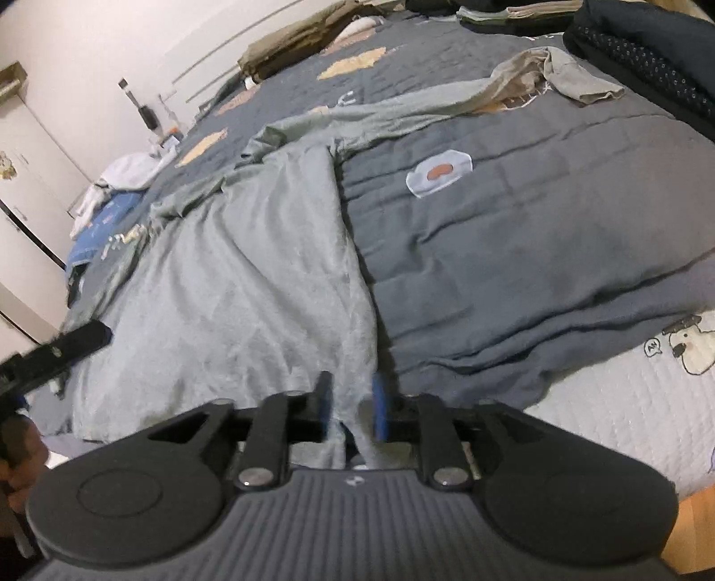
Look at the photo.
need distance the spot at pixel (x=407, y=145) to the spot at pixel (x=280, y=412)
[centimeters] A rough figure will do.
34 cm
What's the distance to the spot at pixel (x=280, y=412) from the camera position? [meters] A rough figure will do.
0.08 m
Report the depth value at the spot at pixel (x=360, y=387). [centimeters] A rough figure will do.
18 cm
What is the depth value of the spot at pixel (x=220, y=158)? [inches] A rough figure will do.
26 in
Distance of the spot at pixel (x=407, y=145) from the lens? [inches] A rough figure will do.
14 in
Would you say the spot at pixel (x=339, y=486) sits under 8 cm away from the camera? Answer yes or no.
yes
